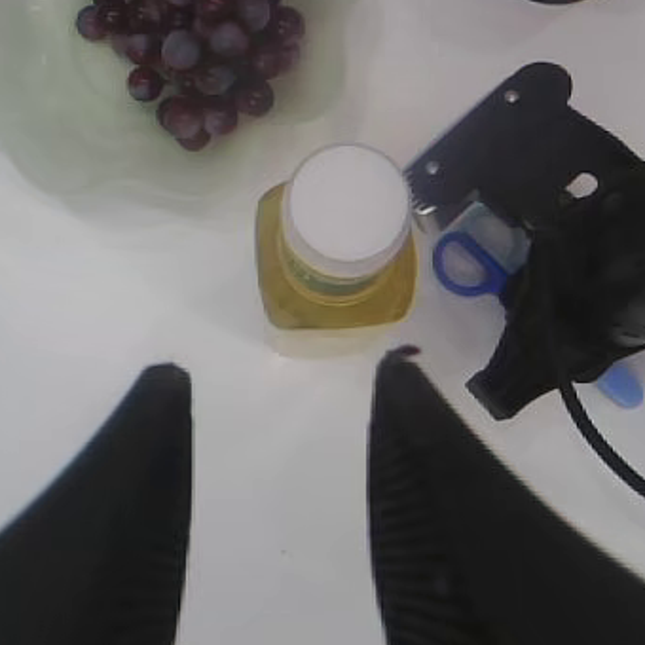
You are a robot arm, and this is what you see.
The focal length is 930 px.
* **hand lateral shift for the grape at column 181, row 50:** 4.3 cm left
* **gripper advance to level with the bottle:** 15.5 cm
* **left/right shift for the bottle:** 1.7 cm right
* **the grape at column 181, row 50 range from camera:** 43.7 cm
